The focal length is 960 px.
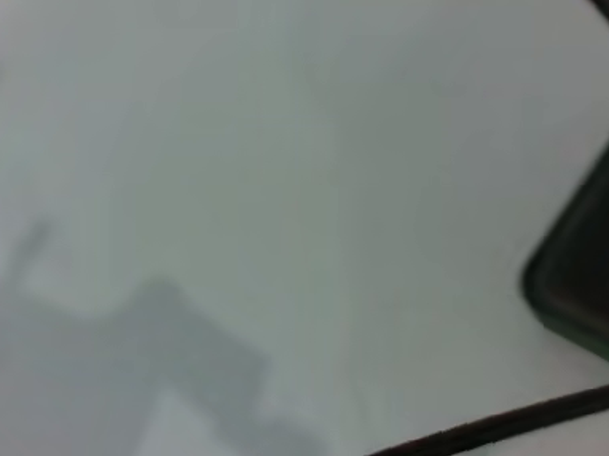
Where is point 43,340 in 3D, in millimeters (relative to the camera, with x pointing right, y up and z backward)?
(-75, -32, -273)

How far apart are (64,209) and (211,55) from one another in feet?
0.213

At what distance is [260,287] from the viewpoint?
0.252 m

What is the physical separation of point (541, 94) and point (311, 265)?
7.0cm

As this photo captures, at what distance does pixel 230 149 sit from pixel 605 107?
100 mm

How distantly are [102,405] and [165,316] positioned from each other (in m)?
0.029

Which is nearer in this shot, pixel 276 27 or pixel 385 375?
pixel 385 375

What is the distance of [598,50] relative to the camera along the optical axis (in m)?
0.242

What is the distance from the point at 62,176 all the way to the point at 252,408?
10.6 centimetres

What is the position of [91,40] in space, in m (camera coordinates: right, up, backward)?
(-0.070, 0.062, -0.318)

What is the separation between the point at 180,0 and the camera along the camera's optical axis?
1.011 feet

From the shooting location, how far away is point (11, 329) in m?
0.280

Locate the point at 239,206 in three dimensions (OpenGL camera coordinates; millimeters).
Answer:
(-18, 6, -265)

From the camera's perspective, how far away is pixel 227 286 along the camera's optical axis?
25.6 cm

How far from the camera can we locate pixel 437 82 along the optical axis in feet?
0.842

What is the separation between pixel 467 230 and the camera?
235 millimetres

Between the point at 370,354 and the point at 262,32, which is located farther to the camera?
the point at 262,32

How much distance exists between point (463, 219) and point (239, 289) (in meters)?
0.061

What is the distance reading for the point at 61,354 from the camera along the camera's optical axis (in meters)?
0.268

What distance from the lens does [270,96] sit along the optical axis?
277 millimetres
